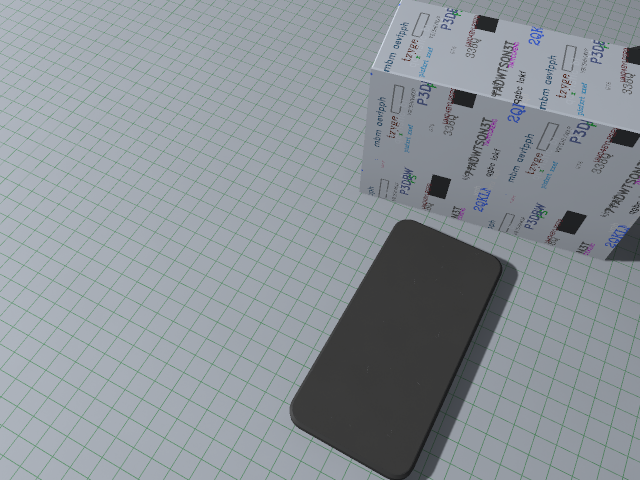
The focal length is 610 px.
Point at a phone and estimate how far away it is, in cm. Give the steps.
Location: (397, 349)
Edge pixels: (338, 321), (455, 373)
Size in the image = sqrt((455 - 338)^2 + (373 - 321)^2) = 128 px
True size: about 7.0 cm
Distance from the camera = focal length * true size / size in the image = 610 * 7.0 / 128 = 33.4 cm
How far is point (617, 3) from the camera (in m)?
0.509
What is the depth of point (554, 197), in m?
0.345
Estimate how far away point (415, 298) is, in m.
0.353
